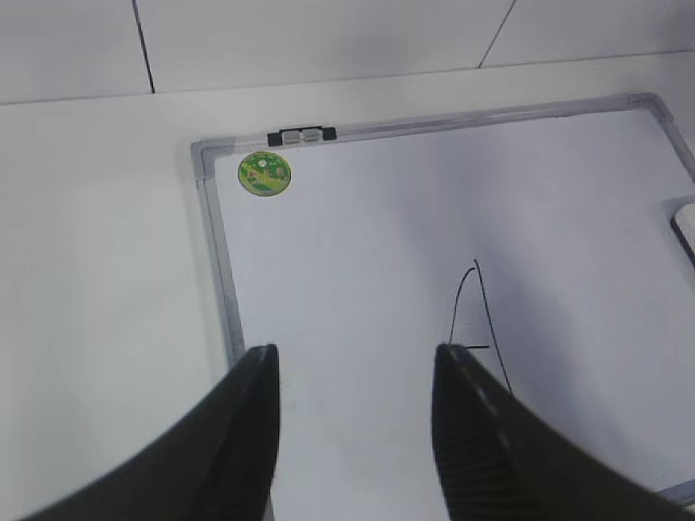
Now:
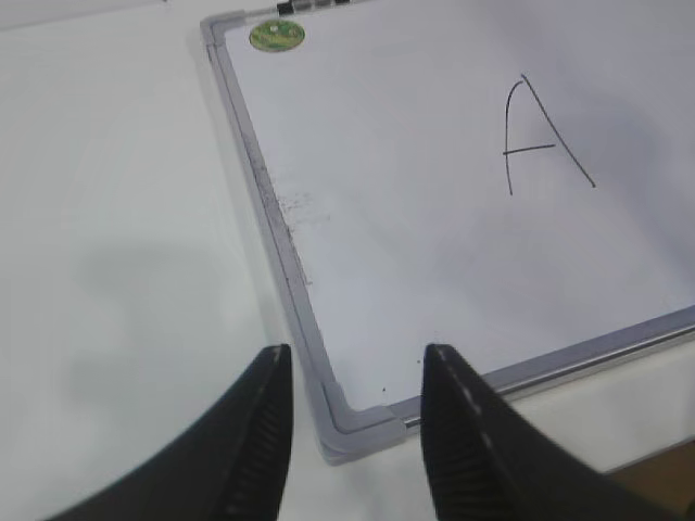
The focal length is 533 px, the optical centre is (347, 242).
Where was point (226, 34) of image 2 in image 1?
[216, 163]
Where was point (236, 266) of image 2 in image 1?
hidden
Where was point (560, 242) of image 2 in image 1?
hidden
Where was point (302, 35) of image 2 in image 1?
[288, 177]
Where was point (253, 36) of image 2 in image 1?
[242, 170]
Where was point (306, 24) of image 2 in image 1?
[293, 163]
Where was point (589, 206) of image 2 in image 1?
hidden
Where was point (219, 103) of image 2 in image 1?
[205, 253]
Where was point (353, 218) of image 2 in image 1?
[316, 410]
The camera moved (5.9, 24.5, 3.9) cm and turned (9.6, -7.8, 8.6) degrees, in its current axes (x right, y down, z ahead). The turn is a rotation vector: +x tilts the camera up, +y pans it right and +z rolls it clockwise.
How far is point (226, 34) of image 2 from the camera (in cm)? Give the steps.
In image 1: (216, 163)
Lens distortion: small
Without the rotation = (216, 163) rotated by (-9.6, 7.8, -8.6) degrees = (288, 268)
Parallax in y = 268 - 34 = 234 px
Pixels from centre = 268 - 242 = 26 px
Depth = (focal length · move down - pixels from centre · move ahead) / parallax = (533 · 24.5 - 26 · 3.9) / 234 = (13058.5 - 101.4) / 234 = 12957.1 / 234 = 55.4 cm
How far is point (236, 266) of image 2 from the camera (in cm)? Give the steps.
In image 1: hidden, so can't triangulate
Depth ≈ 38.4 cm
